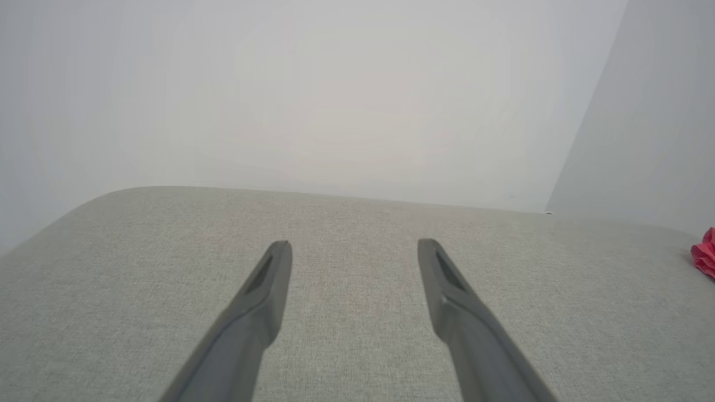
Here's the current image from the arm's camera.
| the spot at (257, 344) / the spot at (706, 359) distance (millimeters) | 413 |
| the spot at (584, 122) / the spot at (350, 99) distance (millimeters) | 538 |
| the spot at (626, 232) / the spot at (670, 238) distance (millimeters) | 83 |
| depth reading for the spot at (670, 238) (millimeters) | 488 |
